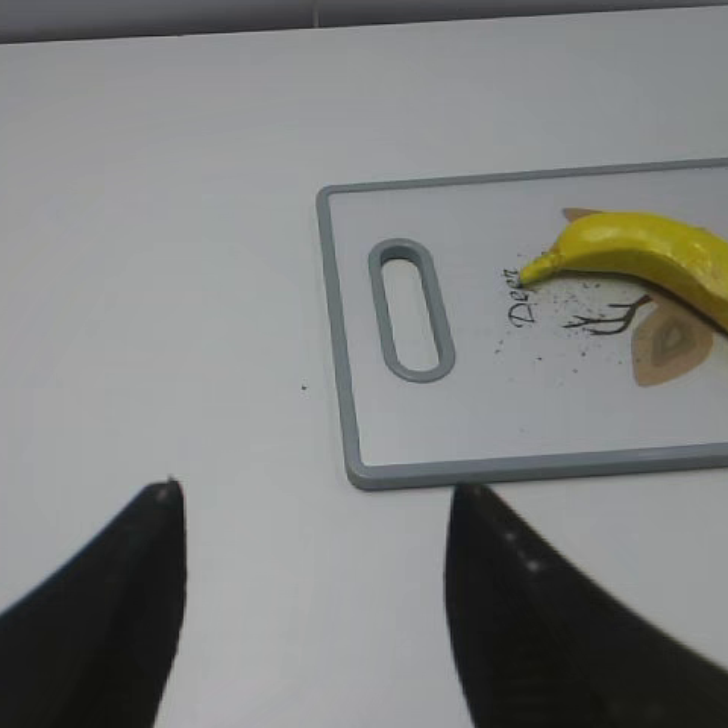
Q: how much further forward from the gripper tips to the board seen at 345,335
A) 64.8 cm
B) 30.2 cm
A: B) 30.2 cm
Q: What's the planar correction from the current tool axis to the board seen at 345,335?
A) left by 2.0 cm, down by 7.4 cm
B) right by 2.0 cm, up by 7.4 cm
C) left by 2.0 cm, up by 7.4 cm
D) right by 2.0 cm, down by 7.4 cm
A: D) right by 2.0 cm, down by 7.4 cm
